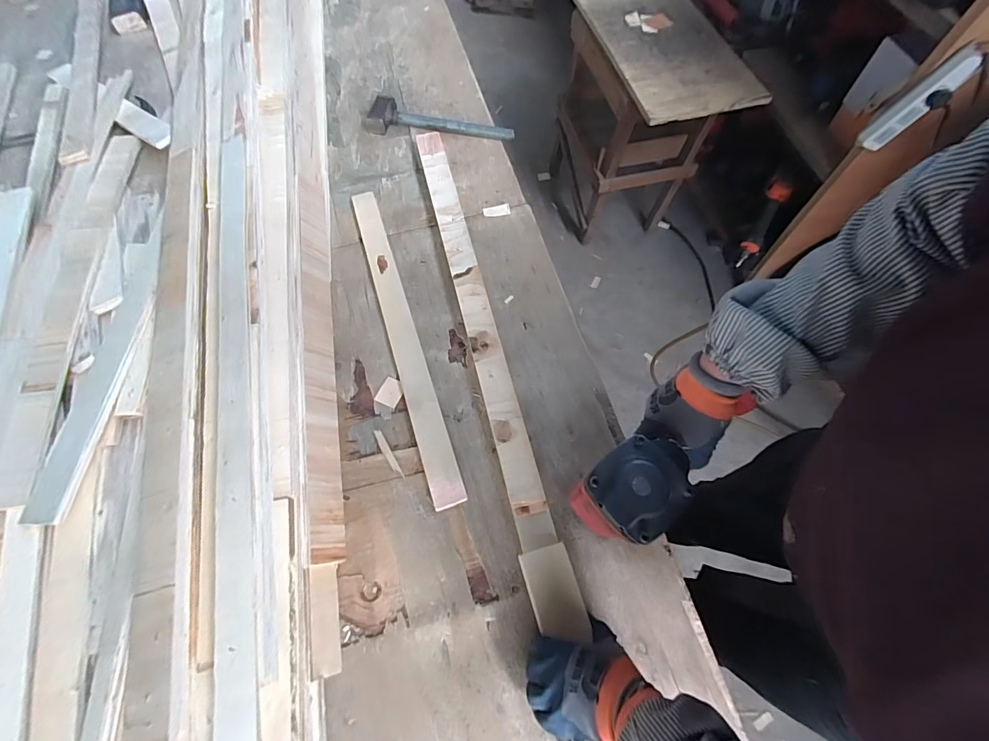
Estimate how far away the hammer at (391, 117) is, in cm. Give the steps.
Edges: (365, 122), (513, 130)
Actual size parallel to the image plane ≈ 31.8 cm
Size in the image = √((513 − 365)² + (130 − 122)²) = 148 px
Focal length ≈ 420 px
Distance = focal length × actual size ÷ size in the image = 420 × 31.8 ÷ 148 = 90.2 cm
